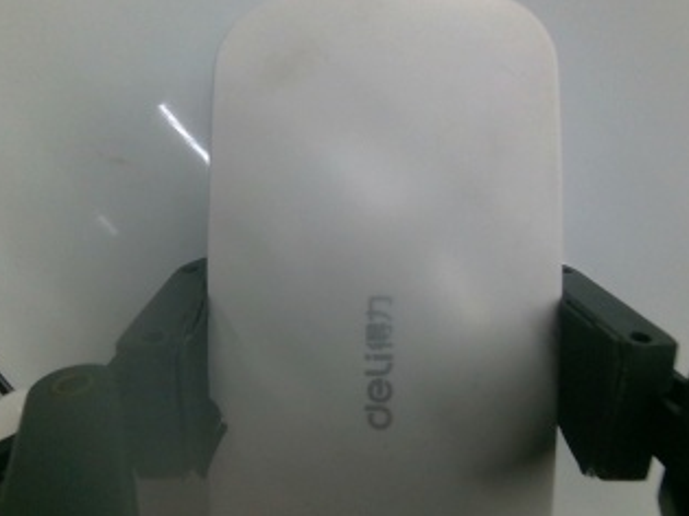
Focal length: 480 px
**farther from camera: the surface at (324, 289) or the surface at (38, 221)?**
The surface at (38, 221)

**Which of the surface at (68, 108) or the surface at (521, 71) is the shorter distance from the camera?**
The surface at (521, 71)

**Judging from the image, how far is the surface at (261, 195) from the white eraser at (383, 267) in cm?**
2.2 centimeters

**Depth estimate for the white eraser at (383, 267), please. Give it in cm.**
7.5 centimeters

